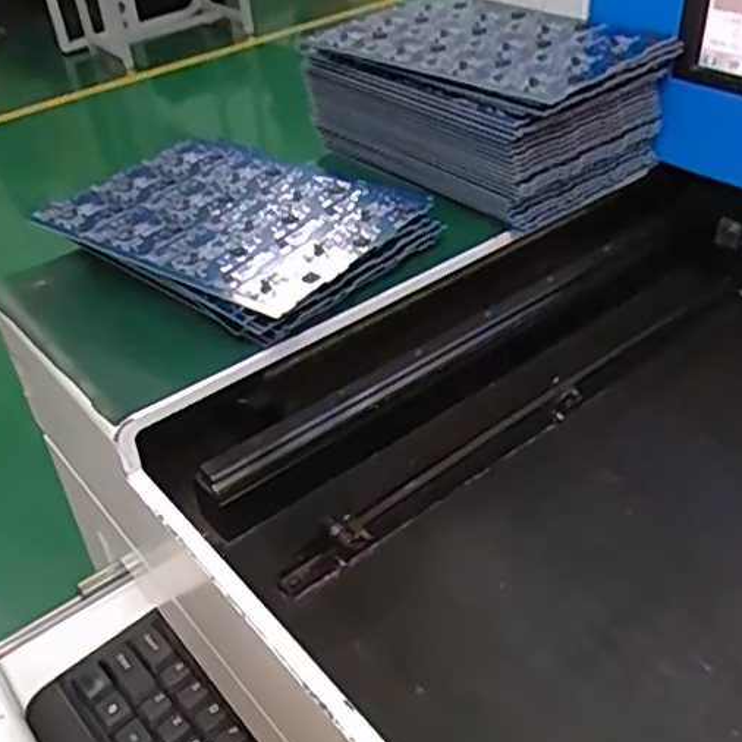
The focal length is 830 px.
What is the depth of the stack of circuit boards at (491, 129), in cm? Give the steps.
Endpoints: (304, 76), (655, 146)
True size ≈ 23.6 cm
Size in pixels = sqrt((655 - 304)^2 + (146 - 76)^2) = 358 px
Distance from the camera = focal length * true size / size in pixels = 830 * 23.6 / 358 = 54.7 cm
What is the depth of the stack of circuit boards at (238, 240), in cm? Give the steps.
Endpoints: (34, 214), (442, 230)
True size ≈ 23.4 cm
Size in pixels = sqrt((442 - 34)^2 + (230 - 214)^2) = 408 px
Distance from the camera = focal length * true size / size in pixels = 830 * 23.4 / 408 = 47.6 cm
